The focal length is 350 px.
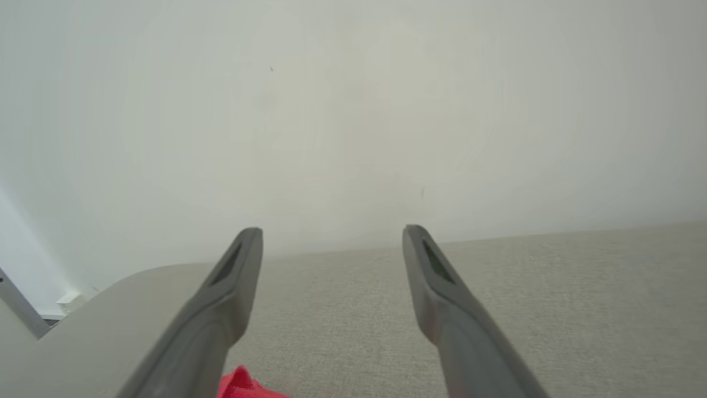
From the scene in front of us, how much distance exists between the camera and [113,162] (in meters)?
0.76

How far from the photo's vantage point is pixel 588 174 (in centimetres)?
49.6

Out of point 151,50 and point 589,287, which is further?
point 151,50

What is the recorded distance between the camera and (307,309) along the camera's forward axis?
35.4cm

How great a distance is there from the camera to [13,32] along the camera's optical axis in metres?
0.69

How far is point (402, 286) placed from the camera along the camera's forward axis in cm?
35.2

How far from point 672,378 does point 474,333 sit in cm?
21.6

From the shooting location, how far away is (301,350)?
0.30m

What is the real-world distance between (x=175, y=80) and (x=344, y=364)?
0.58 meters

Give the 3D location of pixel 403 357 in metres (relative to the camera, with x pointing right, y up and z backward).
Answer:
(0.038, -0.122, -0.264)

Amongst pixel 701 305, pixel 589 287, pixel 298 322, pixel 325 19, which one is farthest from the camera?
pixel 325 19

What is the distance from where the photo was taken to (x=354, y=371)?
0.26m

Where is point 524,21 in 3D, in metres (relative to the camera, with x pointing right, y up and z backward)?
(0.209, 0.217, -0.451)

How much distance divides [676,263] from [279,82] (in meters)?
0.54

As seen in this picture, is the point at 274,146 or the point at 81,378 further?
the point at 274,146

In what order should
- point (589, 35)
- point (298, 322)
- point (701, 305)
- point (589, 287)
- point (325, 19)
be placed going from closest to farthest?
point (701, 305) < point (589, 287) < point (298, 322) < point (589, 35) < point (325, 19)

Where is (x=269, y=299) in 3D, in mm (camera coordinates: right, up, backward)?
(-98, -115, -396)

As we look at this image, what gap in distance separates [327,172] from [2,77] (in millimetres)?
776

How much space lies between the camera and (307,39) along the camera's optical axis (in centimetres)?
53.7

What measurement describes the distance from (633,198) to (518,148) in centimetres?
17.1

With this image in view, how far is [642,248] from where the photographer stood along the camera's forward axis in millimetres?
309

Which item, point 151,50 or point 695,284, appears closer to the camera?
point 695,284

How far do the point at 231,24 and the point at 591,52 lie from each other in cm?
50.2
